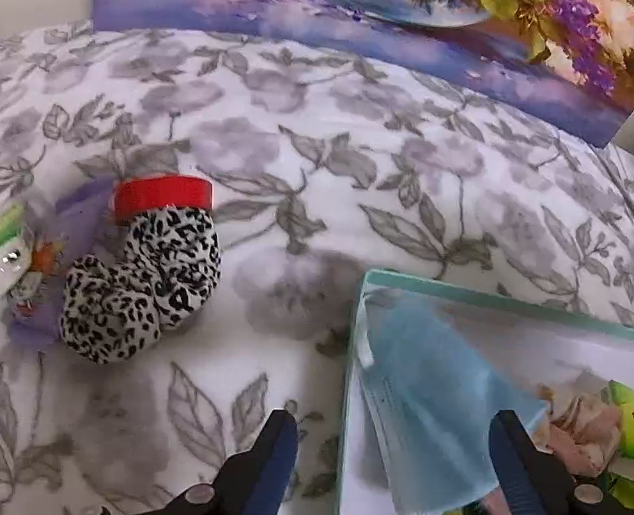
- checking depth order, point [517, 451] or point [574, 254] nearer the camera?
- point [517, 451]
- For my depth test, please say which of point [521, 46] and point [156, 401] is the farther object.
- point [521, 46]
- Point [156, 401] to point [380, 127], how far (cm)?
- 24.1 centimeters
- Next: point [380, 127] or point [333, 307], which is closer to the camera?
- point [333, 307]
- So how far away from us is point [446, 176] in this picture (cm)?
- 27.3 centimeters
